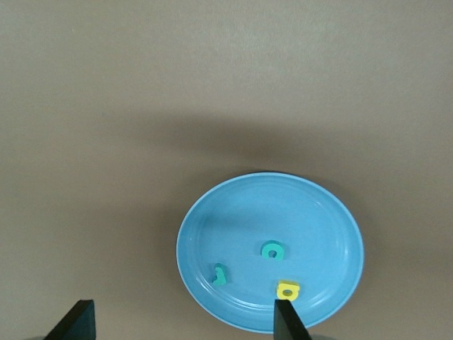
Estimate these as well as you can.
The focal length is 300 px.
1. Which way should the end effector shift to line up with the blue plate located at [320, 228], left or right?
Looks like right.
